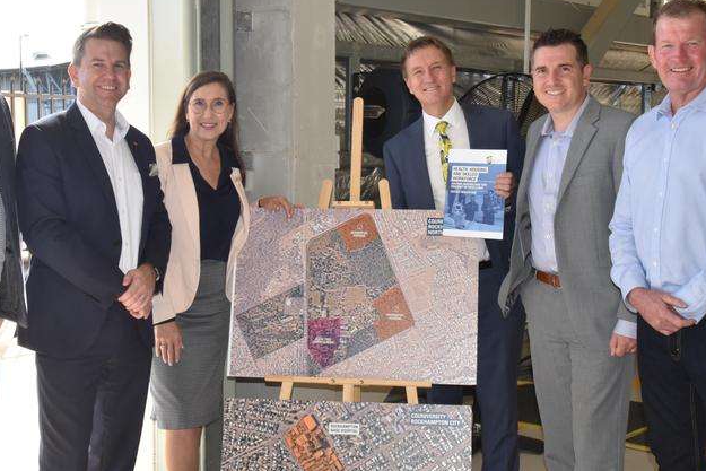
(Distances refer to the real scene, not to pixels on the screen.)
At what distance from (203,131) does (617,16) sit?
3.96 m

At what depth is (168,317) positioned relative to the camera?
3.26m

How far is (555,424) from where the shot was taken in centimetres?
335

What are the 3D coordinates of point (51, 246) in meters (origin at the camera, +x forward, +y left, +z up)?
(2.80, 0.94, -0.04)

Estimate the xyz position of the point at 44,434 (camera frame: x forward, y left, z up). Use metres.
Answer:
(2.94, 1.01, -0.65)

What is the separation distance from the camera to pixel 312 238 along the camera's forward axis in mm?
3325

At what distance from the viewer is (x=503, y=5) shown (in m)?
6.21

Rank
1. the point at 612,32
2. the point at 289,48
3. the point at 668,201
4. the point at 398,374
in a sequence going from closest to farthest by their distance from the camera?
1. the point at 668,201
2. the point at 398,374
3. the point at 289,48
4. the point at 612,32

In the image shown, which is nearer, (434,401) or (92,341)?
(92,341)

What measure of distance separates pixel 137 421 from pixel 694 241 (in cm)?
195

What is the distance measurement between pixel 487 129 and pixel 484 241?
17.6 inches

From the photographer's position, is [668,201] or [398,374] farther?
[398,374]

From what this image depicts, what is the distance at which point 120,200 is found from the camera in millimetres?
3014

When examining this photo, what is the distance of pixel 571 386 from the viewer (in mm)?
3265

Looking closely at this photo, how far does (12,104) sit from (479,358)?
3415mm

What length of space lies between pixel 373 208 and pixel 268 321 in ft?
1.87

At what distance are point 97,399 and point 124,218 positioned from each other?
0.64m

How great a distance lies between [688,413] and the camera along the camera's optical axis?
2.92 meters

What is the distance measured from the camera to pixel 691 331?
2790 millimetres

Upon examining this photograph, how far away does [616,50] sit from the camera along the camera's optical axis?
7289 millimetres

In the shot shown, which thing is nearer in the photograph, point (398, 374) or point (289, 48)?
point (398, 374)

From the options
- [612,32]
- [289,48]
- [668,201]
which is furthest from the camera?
[612,32]

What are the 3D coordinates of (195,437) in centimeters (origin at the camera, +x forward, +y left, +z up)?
(344, 60, -77)
